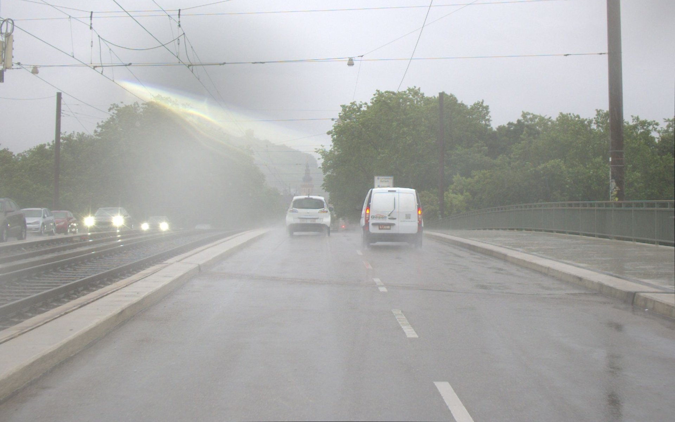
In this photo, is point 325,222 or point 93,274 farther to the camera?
point 325,222

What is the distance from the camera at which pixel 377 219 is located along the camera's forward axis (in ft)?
112

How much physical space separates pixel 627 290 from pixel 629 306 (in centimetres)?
92

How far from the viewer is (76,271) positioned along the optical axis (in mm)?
23154

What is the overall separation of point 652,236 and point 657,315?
1871 cm

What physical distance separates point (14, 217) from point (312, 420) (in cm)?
3482

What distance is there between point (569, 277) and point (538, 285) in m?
1.28

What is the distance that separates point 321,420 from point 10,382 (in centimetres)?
231

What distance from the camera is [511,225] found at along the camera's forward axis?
6094 centimetres

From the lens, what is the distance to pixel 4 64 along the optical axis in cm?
3835

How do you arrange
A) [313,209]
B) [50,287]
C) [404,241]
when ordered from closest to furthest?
[50,287] → [404,241] → [313,209]

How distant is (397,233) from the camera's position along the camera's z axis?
34.1 m

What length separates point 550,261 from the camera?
2477 centimetres

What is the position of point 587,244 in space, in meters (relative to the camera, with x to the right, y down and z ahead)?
(8.86, 1.31, 42.31)

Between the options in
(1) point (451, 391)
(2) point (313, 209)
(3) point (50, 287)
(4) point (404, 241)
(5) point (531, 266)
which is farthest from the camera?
(2) point (313, 209)

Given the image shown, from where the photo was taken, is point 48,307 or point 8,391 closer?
point 8,391

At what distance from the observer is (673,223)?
31703mm

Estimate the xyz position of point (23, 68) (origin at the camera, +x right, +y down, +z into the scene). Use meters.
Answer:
(-9.97, -4.38, 38.51)

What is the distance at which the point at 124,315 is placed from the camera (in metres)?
13.4

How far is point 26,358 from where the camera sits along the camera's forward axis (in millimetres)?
10086

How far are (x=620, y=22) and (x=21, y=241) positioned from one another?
19.7 metres

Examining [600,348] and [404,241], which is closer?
[600,348]

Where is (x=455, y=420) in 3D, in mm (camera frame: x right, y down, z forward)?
(828, 1457, 8267)
